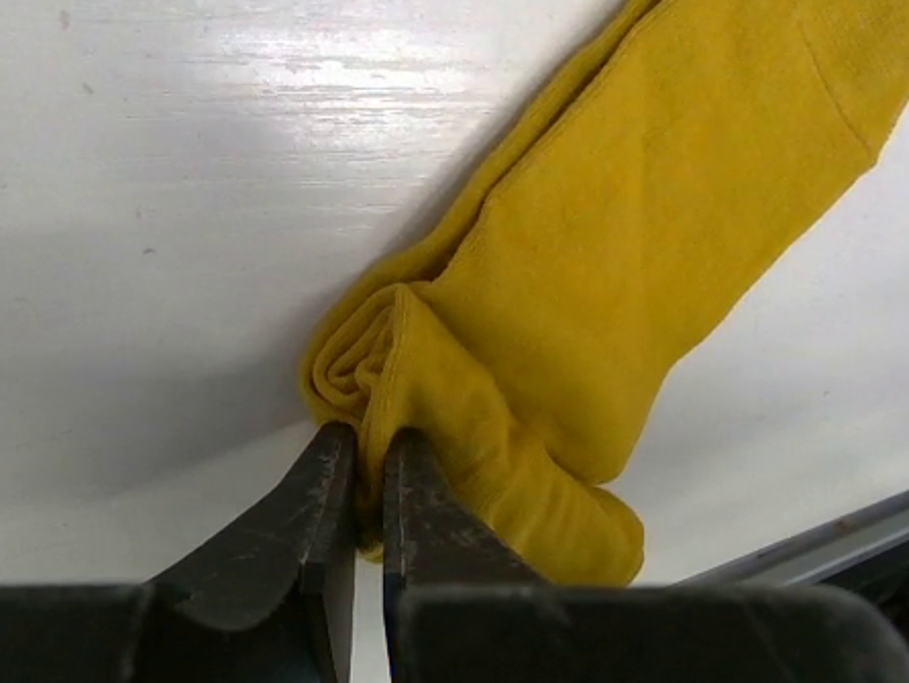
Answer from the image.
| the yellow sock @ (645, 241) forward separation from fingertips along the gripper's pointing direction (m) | 0.039 |
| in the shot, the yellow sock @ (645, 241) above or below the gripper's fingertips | above |
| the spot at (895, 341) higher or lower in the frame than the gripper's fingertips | higher |
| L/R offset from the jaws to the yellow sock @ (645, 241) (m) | right by 0.055 |
